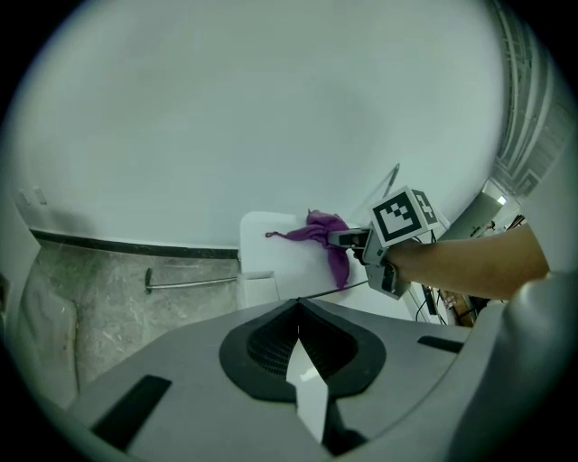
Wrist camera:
What is the depth value of point (317, 131), in m? Answer: I'd estimate 0.381 m.
What's the camera depth reading for point (243, 107), in m? Answer: That's 0.279 m.
What's the distance from my viewpoint to point (306, 279), in m? Answer: The depth is 0.241 m.
Hey, which is nearer the camera, point (382, 273) or point (191, 272)? Answer: Point (382, 273) is closest.
In this picture, how far from the camera is point (256, 256), in m? Answer: I'd estimate 0.226 m.
please estimate depth for point (302, 230)
Use m. Answer: The depth is 0.296 m.
